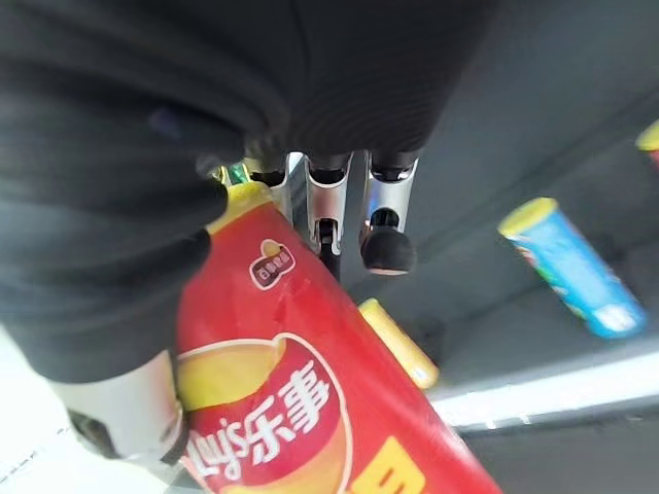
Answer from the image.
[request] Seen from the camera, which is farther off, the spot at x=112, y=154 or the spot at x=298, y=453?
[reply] spot at x=298, y=453
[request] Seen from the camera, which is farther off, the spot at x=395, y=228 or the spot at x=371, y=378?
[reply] spot at x=395, y=228
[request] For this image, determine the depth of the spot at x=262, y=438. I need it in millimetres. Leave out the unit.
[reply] 81
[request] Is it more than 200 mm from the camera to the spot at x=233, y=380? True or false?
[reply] False
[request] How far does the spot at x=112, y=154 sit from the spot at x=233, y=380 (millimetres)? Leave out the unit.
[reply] 59
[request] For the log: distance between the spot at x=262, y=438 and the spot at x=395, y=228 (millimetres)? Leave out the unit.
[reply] 94
